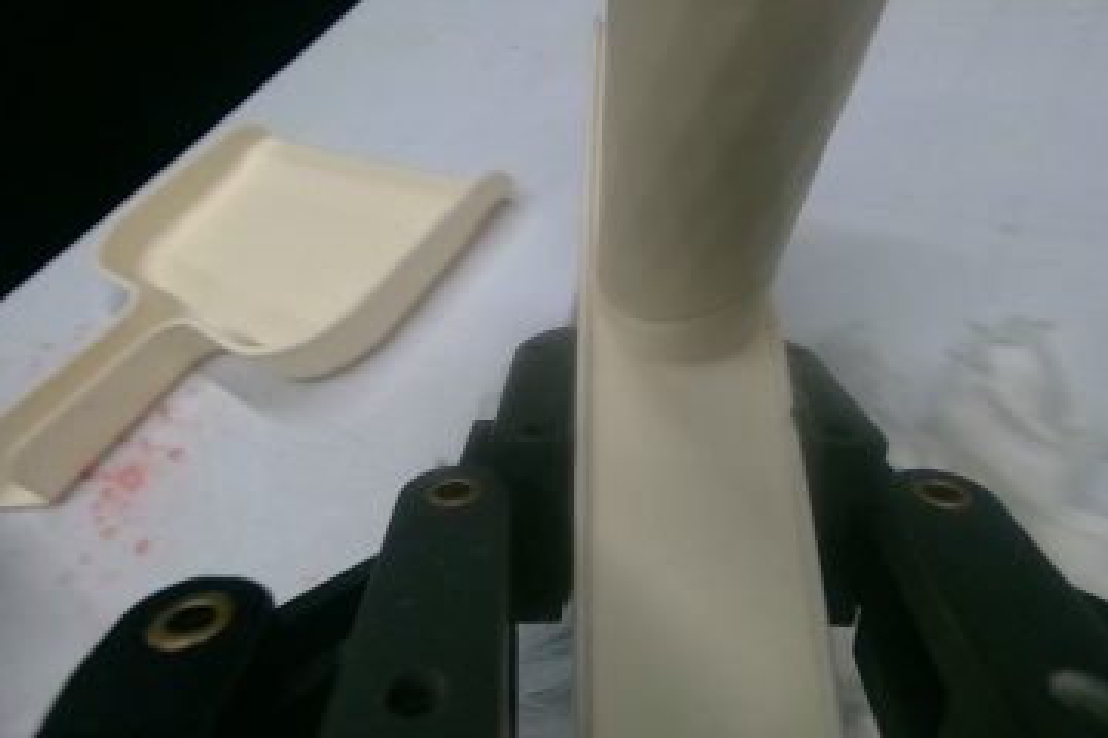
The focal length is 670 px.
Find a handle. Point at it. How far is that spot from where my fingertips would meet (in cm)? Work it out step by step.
Where the fingertips would meet: pixel (656, 406), depth ≈ 11.2 cm
Handle: pixel (16, 467), depth ≈ 20.7 cm
Forward = object depth - fingertip depth = 20.7 - 11.2 = 9.5 cm
Right of the fingertips ≈ -19.1 cm
Down from the fingertips ≈ 2.5 cm
Distance = √(forward² + right² + down²) = √(9.5² + (-19.1)² + 2.5²) = 21.5 cm
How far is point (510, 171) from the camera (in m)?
0.259
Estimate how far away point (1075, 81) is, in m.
0.199
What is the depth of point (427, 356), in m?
0.210
